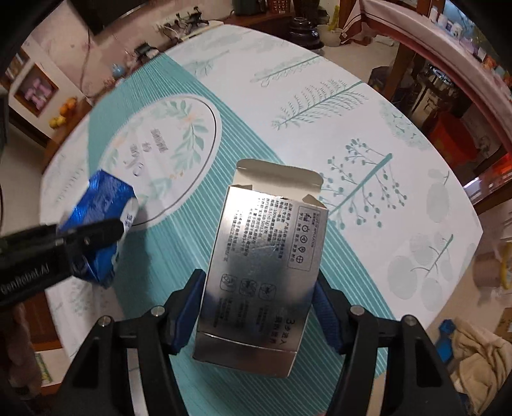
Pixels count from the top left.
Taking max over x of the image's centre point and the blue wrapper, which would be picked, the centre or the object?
the centre

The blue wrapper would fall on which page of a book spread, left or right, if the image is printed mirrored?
right

